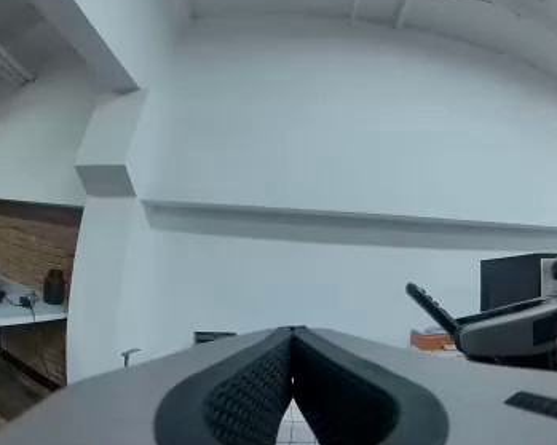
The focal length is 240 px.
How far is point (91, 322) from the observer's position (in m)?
1.158

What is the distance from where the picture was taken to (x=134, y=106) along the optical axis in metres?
1.248

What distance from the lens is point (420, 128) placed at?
1302 mm

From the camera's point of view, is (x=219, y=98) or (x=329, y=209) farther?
(x=219, y=98)

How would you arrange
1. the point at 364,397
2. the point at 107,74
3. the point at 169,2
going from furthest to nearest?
the point at 169,2 → the point at 107,74 → the point at 364,397

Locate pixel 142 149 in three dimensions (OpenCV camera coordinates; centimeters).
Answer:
(-80.4, -42.4, 128.9)

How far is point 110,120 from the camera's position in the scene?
1239mm

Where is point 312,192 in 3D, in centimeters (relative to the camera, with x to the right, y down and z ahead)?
(17.7, -16.0, 125.2)

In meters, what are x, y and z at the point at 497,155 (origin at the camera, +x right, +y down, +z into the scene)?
(1.477, -0.440, 1.236)

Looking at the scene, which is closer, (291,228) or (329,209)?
(329,209)

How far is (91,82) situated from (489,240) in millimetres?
3400

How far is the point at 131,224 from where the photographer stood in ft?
4.125

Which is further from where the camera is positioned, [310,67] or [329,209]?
[310,67]

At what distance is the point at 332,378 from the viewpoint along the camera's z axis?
79mm

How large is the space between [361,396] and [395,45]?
7.114 ft

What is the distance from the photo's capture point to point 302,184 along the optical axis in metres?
1.265

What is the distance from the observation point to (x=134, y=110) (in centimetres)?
123.9

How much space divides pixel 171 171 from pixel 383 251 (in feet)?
4.325

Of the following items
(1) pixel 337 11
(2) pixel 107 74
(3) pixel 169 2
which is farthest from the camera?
(1) pixel 337 11

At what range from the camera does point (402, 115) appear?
1.326m

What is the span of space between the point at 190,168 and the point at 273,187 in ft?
1.636

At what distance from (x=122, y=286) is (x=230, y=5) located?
2.187 metres

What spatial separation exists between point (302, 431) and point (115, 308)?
1138 millimetres
